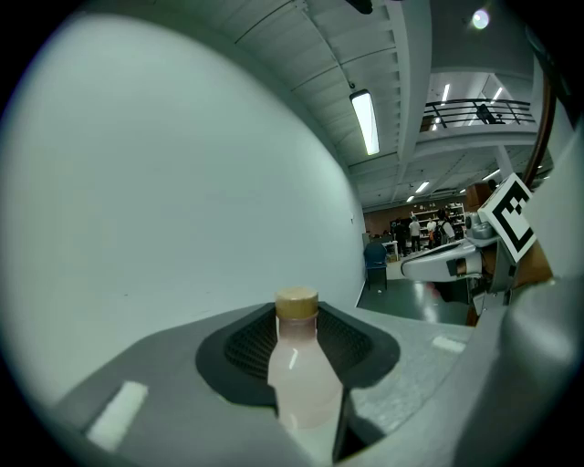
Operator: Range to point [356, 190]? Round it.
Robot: 3.0 metres.
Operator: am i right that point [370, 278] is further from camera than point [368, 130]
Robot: Yes.
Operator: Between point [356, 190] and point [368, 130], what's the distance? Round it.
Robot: 1.9 metres.
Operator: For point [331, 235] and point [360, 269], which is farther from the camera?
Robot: Point [360, 269].
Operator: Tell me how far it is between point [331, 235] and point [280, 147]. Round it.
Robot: 0.8 metres.
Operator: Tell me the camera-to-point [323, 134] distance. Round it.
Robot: 1.6 metres.
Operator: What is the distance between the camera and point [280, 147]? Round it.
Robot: 0.7 metres.
